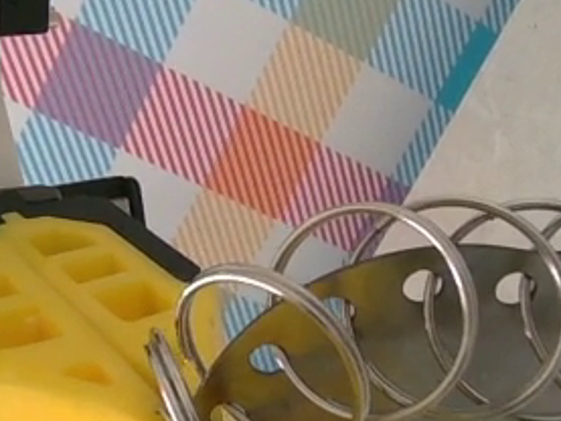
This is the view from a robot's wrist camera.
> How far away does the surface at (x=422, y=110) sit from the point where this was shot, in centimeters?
80.7 centimeters
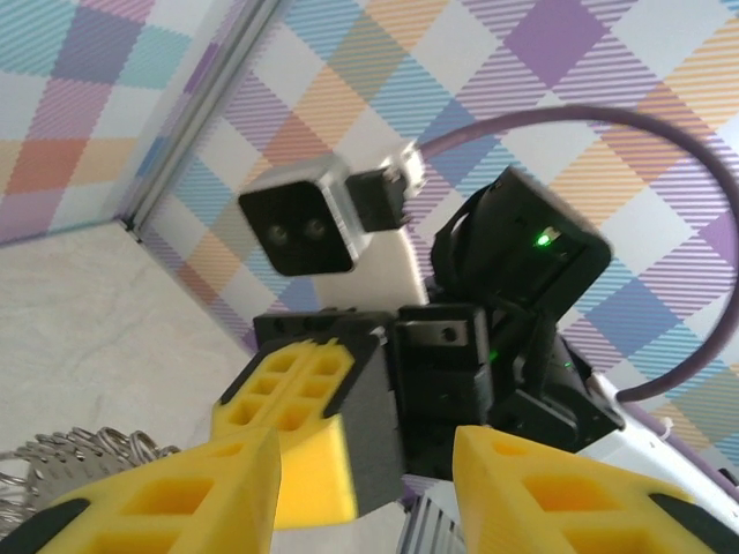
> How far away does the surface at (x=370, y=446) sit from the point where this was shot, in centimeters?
14.6 centimeters
